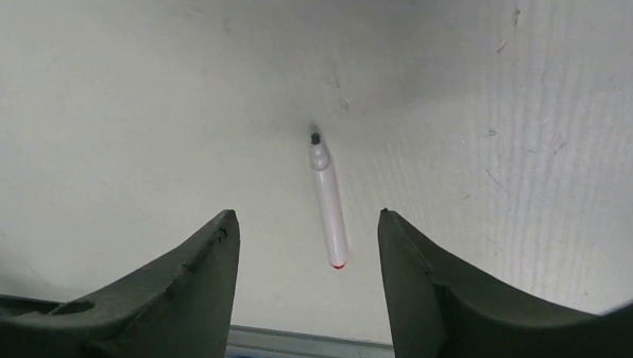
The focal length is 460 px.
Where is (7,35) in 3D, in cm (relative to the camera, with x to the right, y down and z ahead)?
(-13.4, -6.2, 19.4)

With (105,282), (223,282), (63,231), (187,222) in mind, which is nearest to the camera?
(223,282)

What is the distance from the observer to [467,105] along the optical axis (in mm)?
161

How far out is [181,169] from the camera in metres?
0.23

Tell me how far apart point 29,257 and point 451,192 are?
331mm

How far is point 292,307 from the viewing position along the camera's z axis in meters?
0.30

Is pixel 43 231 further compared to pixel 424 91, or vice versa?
pixel 43 231

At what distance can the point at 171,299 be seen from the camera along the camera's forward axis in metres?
0.08

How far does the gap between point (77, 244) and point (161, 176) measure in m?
0.13

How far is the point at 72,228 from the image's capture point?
0.30 m

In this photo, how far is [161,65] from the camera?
18.4 centimetres

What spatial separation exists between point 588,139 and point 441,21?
0.224 ft

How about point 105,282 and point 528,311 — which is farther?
point 105,282

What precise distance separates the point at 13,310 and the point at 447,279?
1.575 feet

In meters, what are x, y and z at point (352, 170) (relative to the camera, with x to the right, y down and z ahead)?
(0.015, -0.004, 0.199)

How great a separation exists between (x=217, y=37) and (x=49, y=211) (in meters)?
0.20

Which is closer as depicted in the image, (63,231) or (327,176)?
(327,176)

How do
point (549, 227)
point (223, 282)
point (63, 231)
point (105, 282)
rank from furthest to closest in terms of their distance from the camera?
point (105, 282)
point (63, 231)
point (549, 227)
point (223, 282)

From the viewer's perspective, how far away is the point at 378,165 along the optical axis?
0.19 metres

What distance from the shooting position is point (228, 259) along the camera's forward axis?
124mm

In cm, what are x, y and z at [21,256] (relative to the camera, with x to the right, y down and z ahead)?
(-23.3, 6.1, 36.2)

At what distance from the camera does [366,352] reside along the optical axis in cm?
32.1

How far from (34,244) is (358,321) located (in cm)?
24.4
